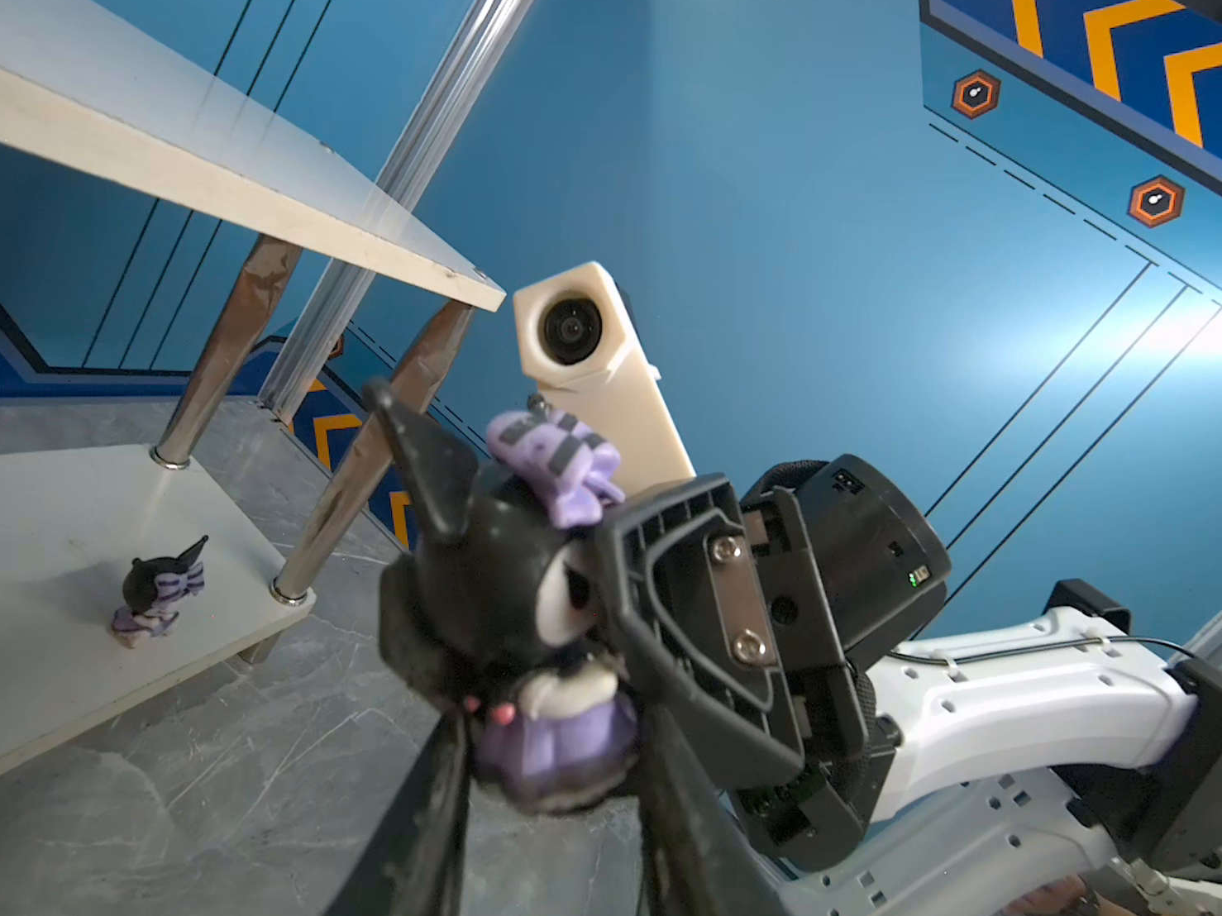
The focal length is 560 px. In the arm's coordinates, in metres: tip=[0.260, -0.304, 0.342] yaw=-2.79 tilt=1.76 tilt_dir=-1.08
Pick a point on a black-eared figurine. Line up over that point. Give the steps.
Black-eared figurine: pixel (519, 614)
Spot straight below the gripper: (549, 743)
Error right in the image ≈ -0.019 m
Error up in the image ≈ -0.007 m (as if seen from straight overhead; perspective puts the point's pixel above the landing spot)
Image right, in the arm's axes = (cos(yaw), sin(yaw)) = (cos(-2.79), sin(-2.79)) = (-0.939, -0.344)
Image up, in the arm's axes = (-sin(yaw), cos(yaw)) = (0.344, -0.939)
Move = error right × image right + error up × image up = -0.019 × (-0.939, -0.344) + (-0.007) × (0.344, -0.939) = (0.015, 0.013) m
New position = tip + move = (0.260, -0.304) + (0.015, 0.013) = (0.275, -0.291) m
Distance to move = √(0.015² + 0.013²) = 0.01985 m
Lined up before moving (within 0.02 m)? 0.01985 < 0.02, so yes
